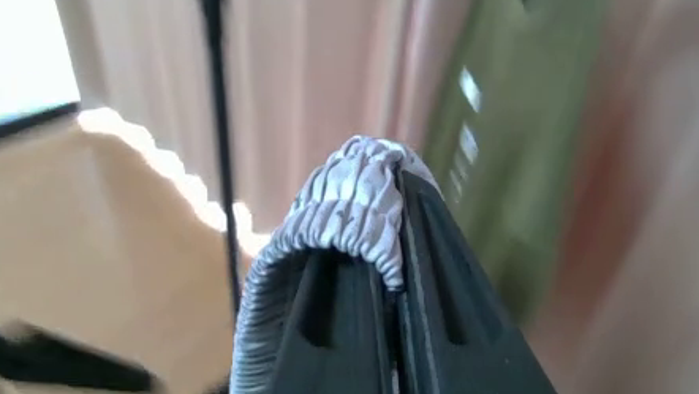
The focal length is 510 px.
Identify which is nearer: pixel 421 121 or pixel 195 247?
pixel 421 121

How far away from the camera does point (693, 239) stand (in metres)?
0.599

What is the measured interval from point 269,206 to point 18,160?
0.924 m

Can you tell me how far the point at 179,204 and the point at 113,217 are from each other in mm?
175

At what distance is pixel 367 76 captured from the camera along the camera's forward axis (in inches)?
30.39

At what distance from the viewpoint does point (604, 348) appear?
0.740 meters

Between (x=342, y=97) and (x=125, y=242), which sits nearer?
(x=342, y=97)

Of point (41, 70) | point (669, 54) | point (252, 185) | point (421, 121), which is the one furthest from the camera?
point (41, 70)

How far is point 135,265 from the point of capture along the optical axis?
121.2 cm

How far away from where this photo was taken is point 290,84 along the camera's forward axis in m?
0.880

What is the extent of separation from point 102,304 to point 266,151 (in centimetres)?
52.2

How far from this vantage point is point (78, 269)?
1.195m

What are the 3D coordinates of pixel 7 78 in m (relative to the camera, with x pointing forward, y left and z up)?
(1.544, 1.042, 0.361)

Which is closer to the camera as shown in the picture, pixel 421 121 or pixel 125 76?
pixel 421 121

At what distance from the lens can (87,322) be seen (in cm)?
108.9

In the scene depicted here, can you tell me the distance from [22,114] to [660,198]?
176.9 centimetres

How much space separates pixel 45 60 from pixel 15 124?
0.750ft

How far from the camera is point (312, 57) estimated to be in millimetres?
824

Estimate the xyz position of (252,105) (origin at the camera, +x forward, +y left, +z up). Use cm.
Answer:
(96.2, 18.1, 17.0)

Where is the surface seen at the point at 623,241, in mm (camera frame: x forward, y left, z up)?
(650, -349, -57)

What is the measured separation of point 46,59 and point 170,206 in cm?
67.7

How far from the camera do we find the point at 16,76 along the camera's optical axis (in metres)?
1.556

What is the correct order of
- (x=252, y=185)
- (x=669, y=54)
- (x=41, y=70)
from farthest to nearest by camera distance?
1. (x=41, y=70)
2. (x=252, y=185)
3. (x=669, y=54)
